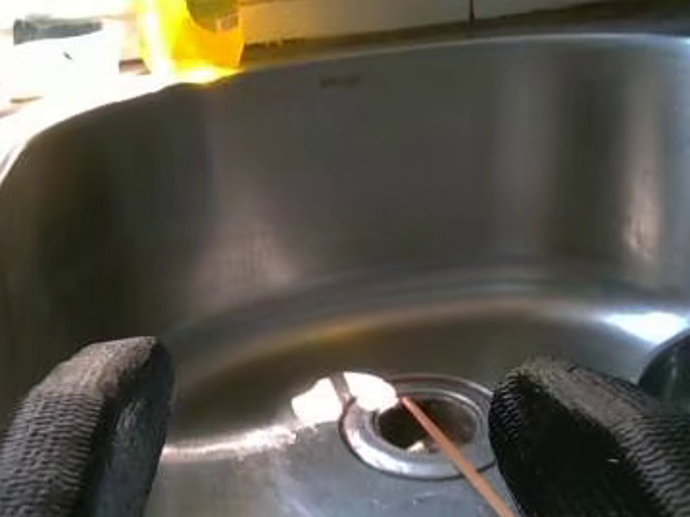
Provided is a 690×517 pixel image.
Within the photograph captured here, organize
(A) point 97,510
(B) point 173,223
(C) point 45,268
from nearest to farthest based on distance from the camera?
(A) point 97,510, (C) point 45,268, (B) point 173,223

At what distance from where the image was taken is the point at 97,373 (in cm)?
8.2

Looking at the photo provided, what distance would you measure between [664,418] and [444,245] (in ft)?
1.720

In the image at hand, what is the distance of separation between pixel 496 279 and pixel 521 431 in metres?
0.507

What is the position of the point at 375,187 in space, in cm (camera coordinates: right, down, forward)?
(2.2, -5.1, 57.7)

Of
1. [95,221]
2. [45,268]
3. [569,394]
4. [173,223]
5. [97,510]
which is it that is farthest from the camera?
[173,223]

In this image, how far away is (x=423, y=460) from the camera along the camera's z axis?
46.8 cm

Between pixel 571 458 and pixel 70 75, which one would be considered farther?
pixel 70 75

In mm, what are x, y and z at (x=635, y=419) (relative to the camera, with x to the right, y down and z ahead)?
(28, 16, 78)

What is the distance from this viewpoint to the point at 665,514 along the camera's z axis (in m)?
0.067

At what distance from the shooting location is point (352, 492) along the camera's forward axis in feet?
1.462

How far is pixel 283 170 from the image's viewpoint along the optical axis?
552 millimetres

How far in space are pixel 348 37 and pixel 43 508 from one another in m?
0.560

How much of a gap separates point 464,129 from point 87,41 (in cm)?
26.3

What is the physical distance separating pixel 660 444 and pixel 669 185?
0.495 m

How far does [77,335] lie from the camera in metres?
0.414

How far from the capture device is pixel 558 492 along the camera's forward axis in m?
0.088

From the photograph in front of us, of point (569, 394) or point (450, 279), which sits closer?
point (569, 394)

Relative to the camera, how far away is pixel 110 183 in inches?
18.34

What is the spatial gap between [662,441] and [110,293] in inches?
16.59

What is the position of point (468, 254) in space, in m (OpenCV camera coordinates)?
(0.092, -0.002, 0.600)

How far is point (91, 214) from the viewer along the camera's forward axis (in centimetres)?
44.5
